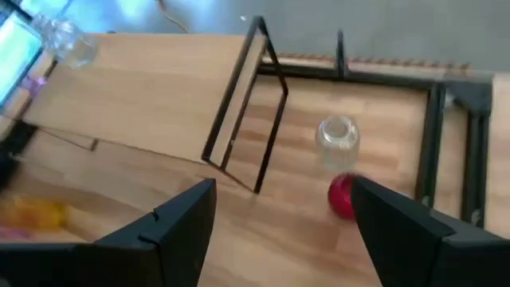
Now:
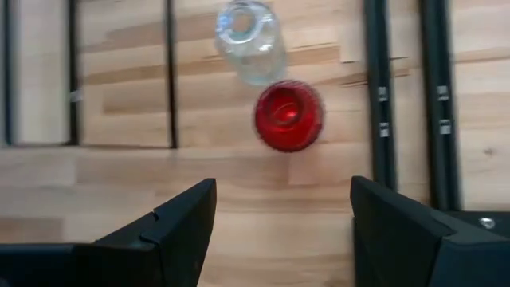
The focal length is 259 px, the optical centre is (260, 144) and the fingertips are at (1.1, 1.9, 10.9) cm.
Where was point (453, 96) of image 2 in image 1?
[485, 220]
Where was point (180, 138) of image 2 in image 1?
[262, 187]
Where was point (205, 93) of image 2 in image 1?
[291, 162]
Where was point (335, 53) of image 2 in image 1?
[393, 164]
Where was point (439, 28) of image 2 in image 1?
[478, 167]
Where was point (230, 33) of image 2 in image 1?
[328, 132]
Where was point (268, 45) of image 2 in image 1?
[348, 145]
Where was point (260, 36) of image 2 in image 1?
[346, 139]
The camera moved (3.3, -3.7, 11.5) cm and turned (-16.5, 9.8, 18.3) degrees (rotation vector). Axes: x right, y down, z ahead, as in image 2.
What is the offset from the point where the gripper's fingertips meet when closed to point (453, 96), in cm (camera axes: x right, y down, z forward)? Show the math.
Match in image 1: (485, 220)
Lens distortion: small
Corrected for the turn = (485, 220) rotated by (16.5, -9.8, -18.3) degrees = (416, 82)
Disparity in x = 416 - 453 = -37 px
Pixels from centre = 416 - 260 = 156 px
Depth = (focal length * move right - pixels from centre * move ahead) / disparity = (259 * 3.3 - 156 * 11.5) / (-37) = (854.7 - 1794) / (-37) = -939.3 / (-37) = 25.4 cm
Right of the camera: about 19.2 cm
Down from the camera: about -4.7 cm
From the fingertips = (right, down, depth) - fingertips = (19.2, -4.7, 25.4) - (1.1, 1.9, 10.9) = (18.1, -6.6, 14.5) cm
Between the fingers? no
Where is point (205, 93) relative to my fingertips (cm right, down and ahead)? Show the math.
Match in image 1: (291, 162)
Lens distortion: small
Corrected for the turn = (291, 162) rotated by (16.5, -9.8, -18.3) degrees = (239, 84)
Disparity in x = 239 - 205 = 34 px
Pixels from centre = 239 - 260 = -21 px
Depth = (focal length * move right - pixels from centre * move ahead) / disparity = (259 * 3.3 - (-21) * 11.5) / 34 = (854.7 - (-241.5)) / 34 = 1096.2 / 34 = 32.2 cm
Right of the camera = (x - centre x) * depth / focal length = (205 - 260) * 32.2 / 259 = -6.8 cm
Down from the camera = (y - centre y) * depth / focal length = (93 - 144) * 32.2 / 259 = -6.3 cm
From the fingertips = (right, down, depth) - fingertips = (-6.8, -6.3, 32.2) - (1.1, 1.9, 10.9) = (-7.9, -8.2, 21.3) cm
Between the fingers? no
